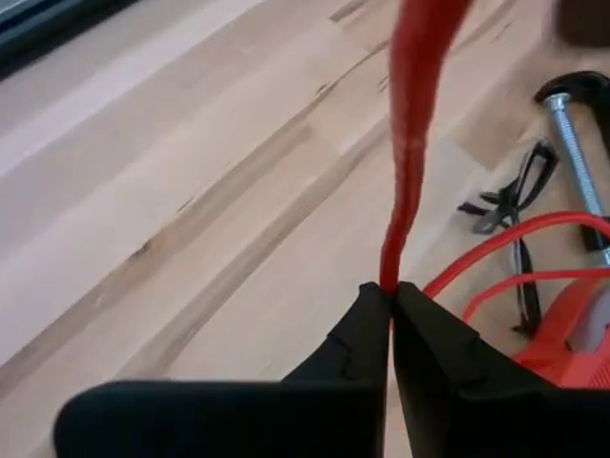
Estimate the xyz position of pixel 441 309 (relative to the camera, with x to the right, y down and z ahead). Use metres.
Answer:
(0.029, 0.017, 0.083)

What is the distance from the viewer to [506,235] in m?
0.260

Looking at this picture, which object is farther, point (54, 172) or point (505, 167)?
point (505, 167)

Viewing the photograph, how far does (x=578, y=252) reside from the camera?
283mm

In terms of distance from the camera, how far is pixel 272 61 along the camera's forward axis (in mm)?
303

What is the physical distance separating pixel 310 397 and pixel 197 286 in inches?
8.78

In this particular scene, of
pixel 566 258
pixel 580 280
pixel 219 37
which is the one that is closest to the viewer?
pixel 580 280

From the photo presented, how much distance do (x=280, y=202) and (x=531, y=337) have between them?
0.616ft

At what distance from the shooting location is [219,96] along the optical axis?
0.948 ft

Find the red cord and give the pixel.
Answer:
(408,140)

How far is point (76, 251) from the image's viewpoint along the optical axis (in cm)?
24.7

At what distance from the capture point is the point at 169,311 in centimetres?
24.2

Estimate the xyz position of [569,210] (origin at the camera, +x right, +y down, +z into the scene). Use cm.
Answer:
(20.0, -1.4, 29.2)

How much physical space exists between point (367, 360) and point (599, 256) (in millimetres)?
292

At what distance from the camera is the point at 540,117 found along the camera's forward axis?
0.318m

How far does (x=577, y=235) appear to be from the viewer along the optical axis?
287 millimetres

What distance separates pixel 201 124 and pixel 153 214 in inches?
2.71
